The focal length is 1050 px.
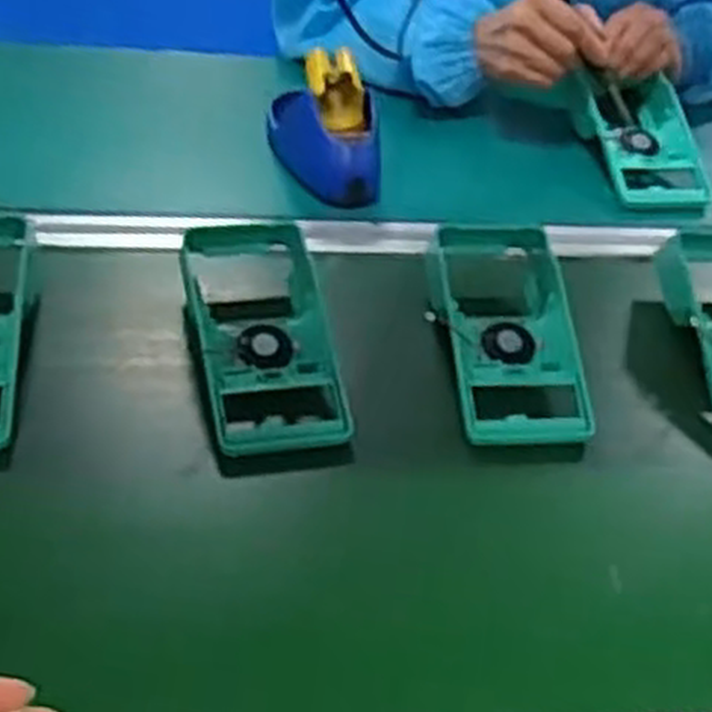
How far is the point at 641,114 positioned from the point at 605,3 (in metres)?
0.14

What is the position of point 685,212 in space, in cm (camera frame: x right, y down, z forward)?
(27.6, -11.7, 88.6)

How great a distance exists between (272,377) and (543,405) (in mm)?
167

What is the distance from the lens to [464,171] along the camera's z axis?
1.02 meters

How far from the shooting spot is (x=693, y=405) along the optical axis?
674 millimetres

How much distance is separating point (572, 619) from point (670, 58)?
0.58 meters

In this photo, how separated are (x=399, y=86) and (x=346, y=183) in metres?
0.21

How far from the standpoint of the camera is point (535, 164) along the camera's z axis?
1.04 meters

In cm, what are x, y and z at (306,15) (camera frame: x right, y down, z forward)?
(-4.5, -31.7, 103.4)

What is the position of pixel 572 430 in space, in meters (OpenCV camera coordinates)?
(0.134, 0.047, 0.641)

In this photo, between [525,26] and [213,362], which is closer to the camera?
[213,362]

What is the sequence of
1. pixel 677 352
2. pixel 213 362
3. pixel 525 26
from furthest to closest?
pixel 525 26 → pixel 677 352 → pixel 213 362

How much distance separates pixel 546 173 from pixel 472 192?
0.09m

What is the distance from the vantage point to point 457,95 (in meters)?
0.96

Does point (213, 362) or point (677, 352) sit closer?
point (213, 362)

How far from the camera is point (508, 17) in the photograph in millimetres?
912

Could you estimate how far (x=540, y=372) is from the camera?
671 mm

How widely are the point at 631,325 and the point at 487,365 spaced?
0.409ft

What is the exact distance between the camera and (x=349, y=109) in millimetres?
850

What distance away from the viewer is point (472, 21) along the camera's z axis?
3.127 feet

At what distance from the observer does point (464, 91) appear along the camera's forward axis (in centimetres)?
96.1

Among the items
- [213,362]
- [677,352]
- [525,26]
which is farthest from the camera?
[525,26]
